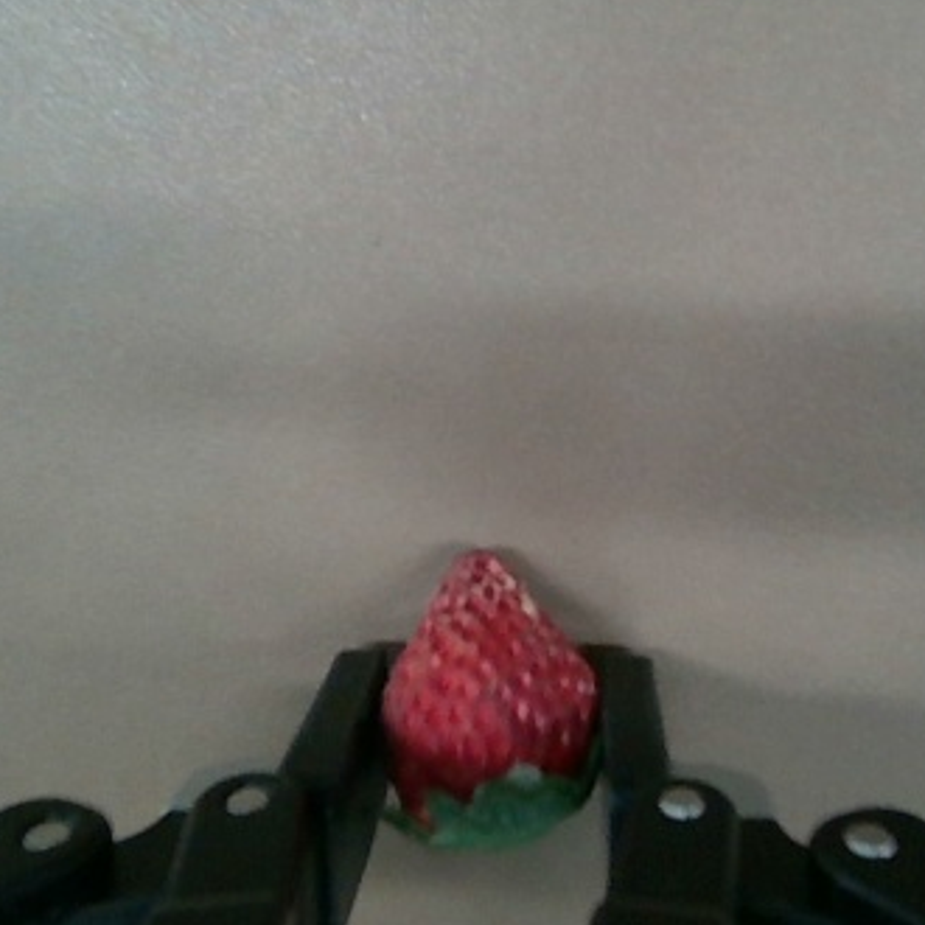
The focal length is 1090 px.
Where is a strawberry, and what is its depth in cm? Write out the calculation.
Pixel: (491, 696)
Opposite edges: (489, 553), (489, 845)
Size in the image = 845 - 553 = 292 px
Actual size ≈ 3.8 cm
Depth = focal length × actual size / size in the image = 1090 × 3.8 / 292 = 14.2 cm
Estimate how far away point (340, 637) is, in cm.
16.0
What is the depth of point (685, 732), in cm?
15.9
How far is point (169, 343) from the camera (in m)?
0.156
